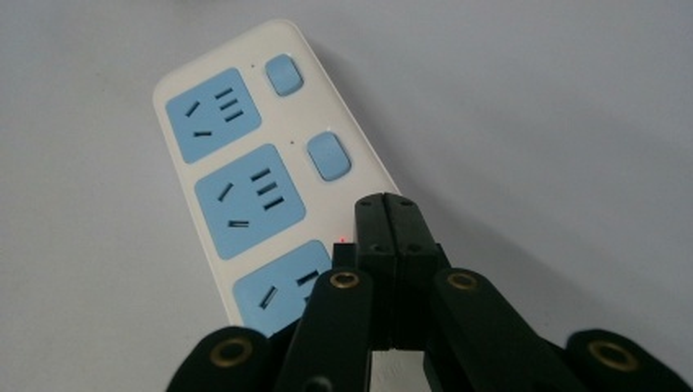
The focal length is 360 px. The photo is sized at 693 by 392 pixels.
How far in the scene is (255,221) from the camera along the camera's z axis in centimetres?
12.3

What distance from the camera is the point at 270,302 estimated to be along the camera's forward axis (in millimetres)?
113

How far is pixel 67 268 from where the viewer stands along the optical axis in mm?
163

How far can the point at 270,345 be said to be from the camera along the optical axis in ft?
0.192

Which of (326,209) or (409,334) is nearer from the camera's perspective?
(409,334)

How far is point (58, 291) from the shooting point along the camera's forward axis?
16.0 centimetres

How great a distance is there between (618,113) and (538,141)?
0.108 feet

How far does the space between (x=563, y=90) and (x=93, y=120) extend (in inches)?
9.12

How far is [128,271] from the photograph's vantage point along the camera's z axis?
157 mm

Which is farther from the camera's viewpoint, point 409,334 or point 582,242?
point 582,242

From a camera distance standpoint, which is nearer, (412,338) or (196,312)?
(412,338)

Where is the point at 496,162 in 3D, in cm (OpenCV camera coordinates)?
(6.2, -1.4, 14.6)

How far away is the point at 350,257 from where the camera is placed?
86 mm

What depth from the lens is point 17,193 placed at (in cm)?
18.3

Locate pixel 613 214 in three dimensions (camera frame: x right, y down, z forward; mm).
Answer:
(101, 7, 132)

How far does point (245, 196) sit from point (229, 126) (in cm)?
3.1

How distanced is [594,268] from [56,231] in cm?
23.5

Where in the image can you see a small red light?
(342, 240)

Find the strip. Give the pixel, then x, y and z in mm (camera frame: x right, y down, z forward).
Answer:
(245, 172), at (-37, -9, 130)
